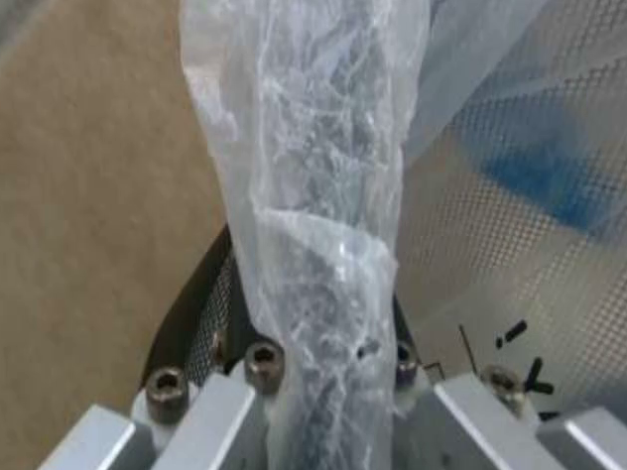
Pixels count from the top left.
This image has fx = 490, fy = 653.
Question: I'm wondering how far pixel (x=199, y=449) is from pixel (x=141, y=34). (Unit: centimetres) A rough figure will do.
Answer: 46 cm.

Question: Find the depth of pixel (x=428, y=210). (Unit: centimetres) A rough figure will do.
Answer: 26 cm.

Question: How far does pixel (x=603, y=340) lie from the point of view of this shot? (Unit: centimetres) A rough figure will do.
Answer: 23 cm.

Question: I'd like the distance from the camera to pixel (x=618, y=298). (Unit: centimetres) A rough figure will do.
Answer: 22 cm.

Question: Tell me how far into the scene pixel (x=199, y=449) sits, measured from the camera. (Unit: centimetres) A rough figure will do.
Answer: 7 cm.

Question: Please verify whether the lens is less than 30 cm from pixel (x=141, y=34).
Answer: No.

